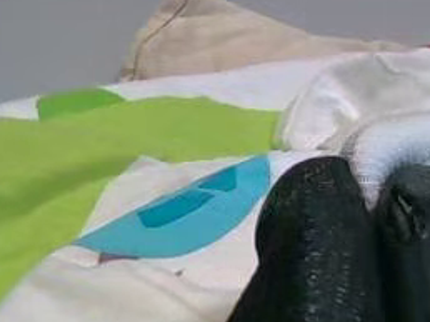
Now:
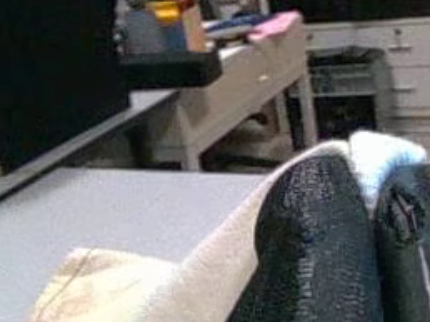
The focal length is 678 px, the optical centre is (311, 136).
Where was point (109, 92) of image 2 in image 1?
out of view
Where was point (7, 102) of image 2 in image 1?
out of view
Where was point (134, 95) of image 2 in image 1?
out of view
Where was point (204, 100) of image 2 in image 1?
out of view
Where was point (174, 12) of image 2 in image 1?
out of view
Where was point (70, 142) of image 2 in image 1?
out of view
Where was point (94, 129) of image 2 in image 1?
out of view
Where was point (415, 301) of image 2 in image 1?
on the gripper
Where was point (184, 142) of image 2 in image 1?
out of view
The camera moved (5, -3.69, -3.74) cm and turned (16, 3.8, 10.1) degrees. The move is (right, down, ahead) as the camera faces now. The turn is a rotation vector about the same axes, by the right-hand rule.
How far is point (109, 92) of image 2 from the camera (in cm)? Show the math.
In image 1: out of view, so can't triangulate
Depth ≈ 99.7 cm
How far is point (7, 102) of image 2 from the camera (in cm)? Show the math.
In image 1: out of view, so can't triangulate
Depth ≈ 83.6 cm
